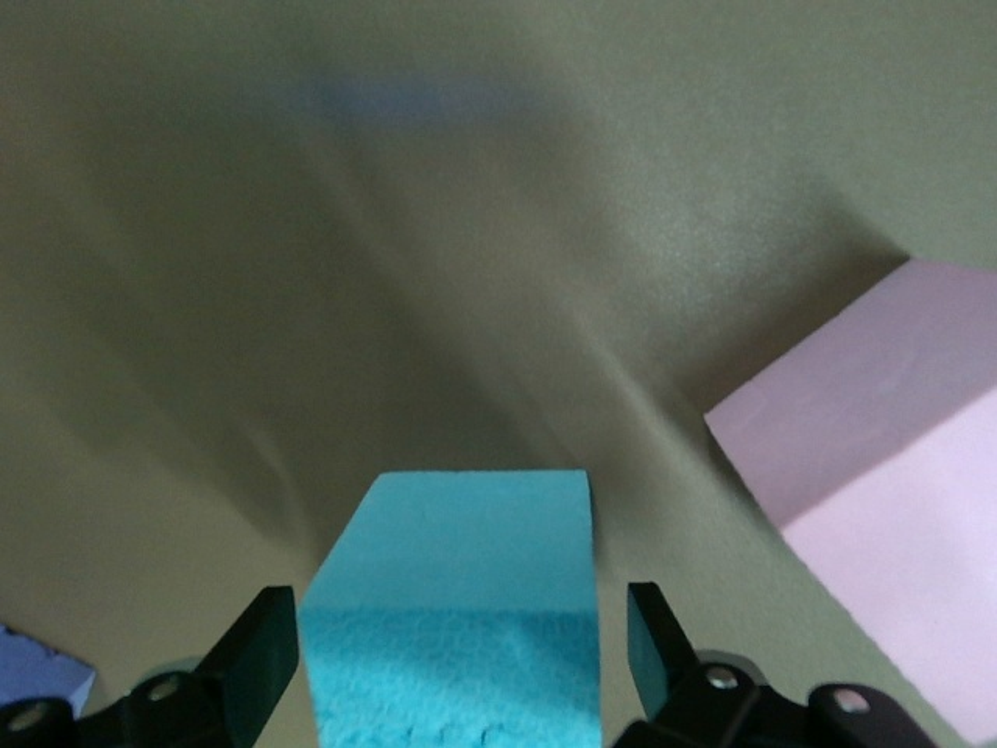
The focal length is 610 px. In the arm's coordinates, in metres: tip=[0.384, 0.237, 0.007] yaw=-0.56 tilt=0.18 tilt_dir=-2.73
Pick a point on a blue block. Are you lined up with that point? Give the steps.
Blue block: pixel (447, 619)
Spot straight below the gripper: (462, 595)
Error right in the picture ≈ 0.005 m (measured in the arm's xy plane; from this camera angle, the point appears left of the landing spot)
Error up in the picture ≈ 0.027 m (measured in the arm's xy plane; from this camera angle, the point appears below the landing spot)
Picture right, in the arm's axes = (cos(yaw), sin(yaw)) = (cos(-0.56), sin(-0.56)) = (0.847, -0.531)
Picture up, in the arm's axes = (-sin(yaw), cos(yaw)) = (0.531, 0.847)
Move = error right · picture right + error up · picture up = 0.005 · (0.847, -0.531) + 0.027 · (0.531, 0.847) = (0.019, 0.020) m
Target = tip + move = (0.384, 0.237) + (0.019, 0.020) = (0.403, 0.257) m
Length of the move = √(0.019² + 0.020²) = 0.028 m
Lined up (within 0.02 m)? 0.028 ≥ 0.02, so no
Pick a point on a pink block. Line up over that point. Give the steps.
Pink block: pixel (860, 440)
Spot straight below the gripper: (462, 595)
Error right in the picture ≈ 0.080 m
Error up in the picture ≈ 0.061 m
Picture right, in the arm's axes = (cos(yaw), sin(yaw)) = (cos(-0.56), sin(-0.56)) = (0.847, -0.531)
Picture up, in the arm's axes = (-sin(yaw), cos(yaw)) = (0.531, 0.847)
Move = error right · picture right + error up · picture up = 0.080 · (0.847, -0.531) + 0.061 · (0.531, 0.847) = (0.100, 0.009) m
Target = tip + move = (0.384, 0.237) + (0.100, 0.009) = (0.484, 0.246) m
Length of the move = √(0.100² + 0.009²) = 0.100 m
Already lined up (within 0.02 m)? 0.100 ≥ 0.02, so no
